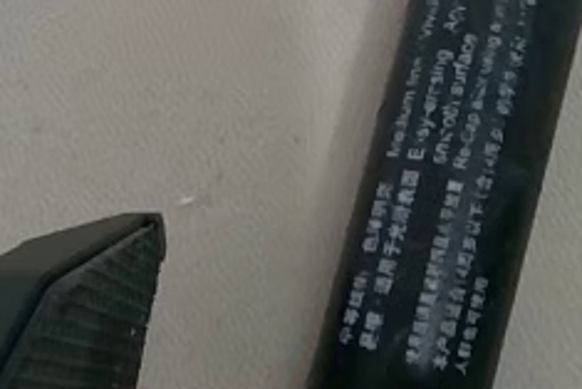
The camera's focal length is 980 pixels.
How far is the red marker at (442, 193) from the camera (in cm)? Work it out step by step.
True size ~ 1.7 cm
Edge pixels: (364, 174), (533, 215)
Size in the image = sqrt((533 - 364)**2 + (215 - 174)**2) = 174 px
Distance from the camera = focal length * true size / size in the image = 980 * 1.7 / 174 = 9.6 cm
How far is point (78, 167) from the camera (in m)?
0.111
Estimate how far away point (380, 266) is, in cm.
9.2
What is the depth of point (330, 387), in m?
0.091
